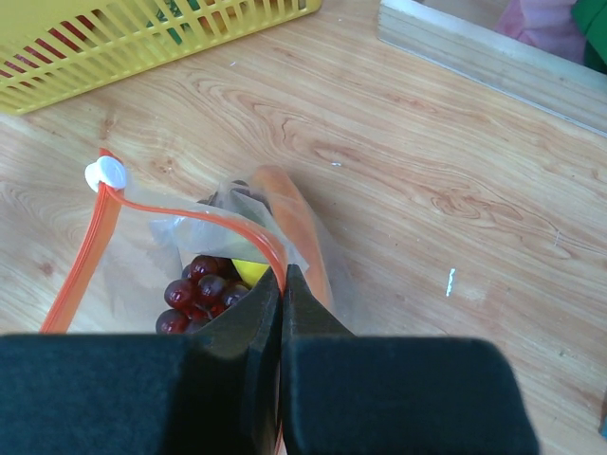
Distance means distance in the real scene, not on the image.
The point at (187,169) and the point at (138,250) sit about 4 inches from each other.
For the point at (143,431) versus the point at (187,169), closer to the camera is the point at (143,431).
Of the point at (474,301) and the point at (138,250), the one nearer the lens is the point at (474,301).
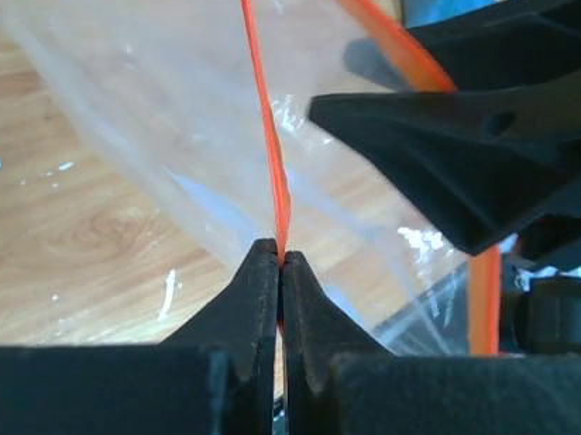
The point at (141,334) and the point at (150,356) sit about 13 inches from each other.
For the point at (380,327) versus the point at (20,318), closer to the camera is the point at (20,318).
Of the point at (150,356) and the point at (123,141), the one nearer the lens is the point at (150,356).
